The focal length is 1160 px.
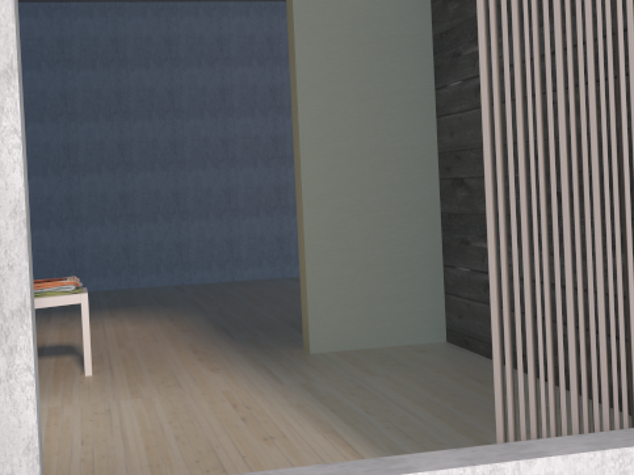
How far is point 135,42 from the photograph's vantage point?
37.4 ft

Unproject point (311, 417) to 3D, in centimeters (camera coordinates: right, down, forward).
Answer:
(-2, 72, 471)

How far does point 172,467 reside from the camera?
4.03m

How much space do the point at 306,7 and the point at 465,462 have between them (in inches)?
160

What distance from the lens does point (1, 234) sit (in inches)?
98.3

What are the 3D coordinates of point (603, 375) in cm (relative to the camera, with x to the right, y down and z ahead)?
(75, 36, 301)

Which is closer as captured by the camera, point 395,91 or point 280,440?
point 280,440

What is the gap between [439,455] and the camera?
2.85 metres

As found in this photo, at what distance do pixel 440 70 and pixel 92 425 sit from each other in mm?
2819

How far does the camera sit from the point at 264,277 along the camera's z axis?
11.7 m

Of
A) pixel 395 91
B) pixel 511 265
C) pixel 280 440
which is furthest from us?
pixel 395 91

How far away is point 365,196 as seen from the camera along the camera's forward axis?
21.3ft

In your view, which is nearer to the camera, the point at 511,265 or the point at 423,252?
the point at 511,265

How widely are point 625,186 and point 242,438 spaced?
1.98 meters

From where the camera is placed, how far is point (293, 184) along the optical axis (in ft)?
38.6

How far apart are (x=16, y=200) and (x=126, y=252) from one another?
905cm

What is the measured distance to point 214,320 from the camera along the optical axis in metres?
8.33

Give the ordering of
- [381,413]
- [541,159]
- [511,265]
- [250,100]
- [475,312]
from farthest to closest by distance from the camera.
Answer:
1. [250,100]
2. [475,312]
3. [511,265]
4. [381,413]
5. [541,159]

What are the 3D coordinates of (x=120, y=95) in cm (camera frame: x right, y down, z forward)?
(-189, -138, 1140)

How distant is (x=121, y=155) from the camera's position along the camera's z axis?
11422 mm

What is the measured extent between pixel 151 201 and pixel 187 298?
1693 mm

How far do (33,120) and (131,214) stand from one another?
127 cm

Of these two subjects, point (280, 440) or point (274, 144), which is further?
point (274, 144)
